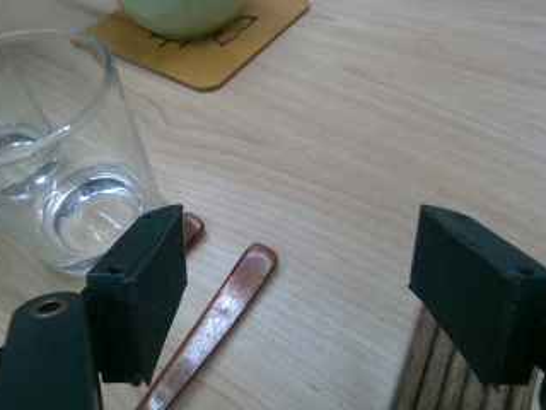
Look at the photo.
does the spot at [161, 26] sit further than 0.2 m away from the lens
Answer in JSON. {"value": true}
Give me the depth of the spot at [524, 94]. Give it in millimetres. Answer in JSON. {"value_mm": 236}
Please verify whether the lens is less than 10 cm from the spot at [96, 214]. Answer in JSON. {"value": false}
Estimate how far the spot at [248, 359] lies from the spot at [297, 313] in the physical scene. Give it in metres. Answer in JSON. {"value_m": 0.028}
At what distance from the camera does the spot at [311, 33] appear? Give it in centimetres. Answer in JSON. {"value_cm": 28.5}
